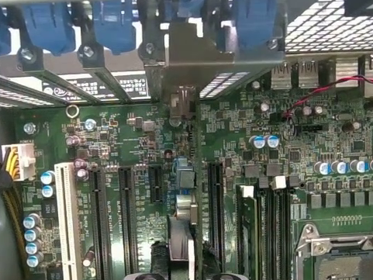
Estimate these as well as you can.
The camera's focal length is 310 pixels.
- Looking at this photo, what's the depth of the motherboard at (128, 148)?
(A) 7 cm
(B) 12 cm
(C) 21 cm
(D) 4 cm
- (C)
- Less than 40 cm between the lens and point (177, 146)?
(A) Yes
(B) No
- (A)
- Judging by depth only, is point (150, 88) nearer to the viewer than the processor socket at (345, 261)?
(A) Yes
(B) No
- (A)
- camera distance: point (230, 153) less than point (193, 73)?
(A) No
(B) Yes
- (A)
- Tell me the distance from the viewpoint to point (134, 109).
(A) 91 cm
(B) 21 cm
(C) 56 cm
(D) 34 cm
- (B)
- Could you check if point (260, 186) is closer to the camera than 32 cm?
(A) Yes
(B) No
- (A)
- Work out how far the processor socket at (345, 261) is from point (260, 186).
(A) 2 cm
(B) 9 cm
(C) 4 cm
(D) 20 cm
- (B)
